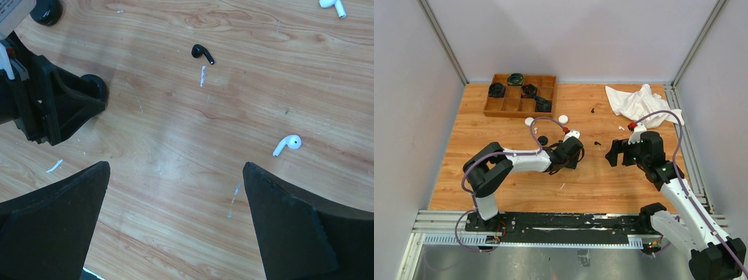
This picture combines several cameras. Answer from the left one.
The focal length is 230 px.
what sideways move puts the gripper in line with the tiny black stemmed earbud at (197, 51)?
2.2 cm to the right.

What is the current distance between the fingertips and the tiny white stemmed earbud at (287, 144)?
The gap is 15.4 cm.

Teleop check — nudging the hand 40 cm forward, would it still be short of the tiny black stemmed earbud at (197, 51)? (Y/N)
N

